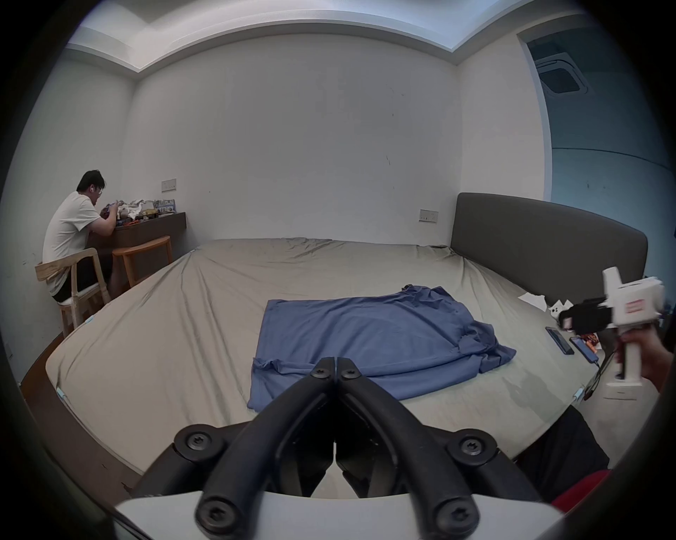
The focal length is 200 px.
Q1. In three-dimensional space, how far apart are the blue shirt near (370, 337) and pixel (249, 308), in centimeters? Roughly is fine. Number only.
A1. 37

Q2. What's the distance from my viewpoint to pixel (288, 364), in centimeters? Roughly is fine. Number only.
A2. 37

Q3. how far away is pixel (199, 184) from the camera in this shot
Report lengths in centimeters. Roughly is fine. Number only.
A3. 123

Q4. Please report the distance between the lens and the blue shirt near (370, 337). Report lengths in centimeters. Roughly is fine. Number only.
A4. 49

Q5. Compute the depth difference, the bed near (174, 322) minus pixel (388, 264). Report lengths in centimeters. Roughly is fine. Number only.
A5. -62

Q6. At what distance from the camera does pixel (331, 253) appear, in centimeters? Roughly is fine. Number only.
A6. 117

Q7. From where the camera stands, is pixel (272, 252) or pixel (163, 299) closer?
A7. pixel (163, 299)

